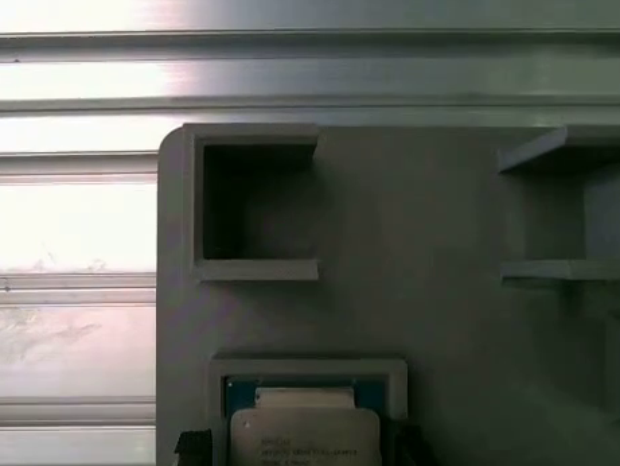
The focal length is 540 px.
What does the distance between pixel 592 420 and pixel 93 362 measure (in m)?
0.16

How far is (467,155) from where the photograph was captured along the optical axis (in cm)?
17.4

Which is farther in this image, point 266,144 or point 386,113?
point 386,113

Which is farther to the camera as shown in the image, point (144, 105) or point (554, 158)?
point (144, 105)

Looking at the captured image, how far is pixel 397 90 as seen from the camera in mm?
181

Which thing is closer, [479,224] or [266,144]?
[266,144]

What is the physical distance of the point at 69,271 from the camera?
0.555 feet

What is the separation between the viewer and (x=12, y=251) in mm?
168

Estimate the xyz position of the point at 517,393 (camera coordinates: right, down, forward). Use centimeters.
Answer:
(6.5, 5.0, 17.1)

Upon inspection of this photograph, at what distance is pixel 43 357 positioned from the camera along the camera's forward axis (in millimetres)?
167

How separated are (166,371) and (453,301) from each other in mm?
92

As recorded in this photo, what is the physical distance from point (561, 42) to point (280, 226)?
11.4 centimetres

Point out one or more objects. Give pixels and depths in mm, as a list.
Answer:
- slatted table (47,221): 169 mm
- grey holder (449,317): 170 mm

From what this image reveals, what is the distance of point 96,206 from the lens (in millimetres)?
170

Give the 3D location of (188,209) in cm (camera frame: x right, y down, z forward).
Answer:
(-2.9, -0.6, 12.8)

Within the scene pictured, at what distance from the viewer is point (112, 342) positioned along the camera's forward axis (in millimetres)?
169

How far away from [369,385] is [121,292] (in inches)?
3.29

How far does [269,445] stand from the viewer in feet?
0.48
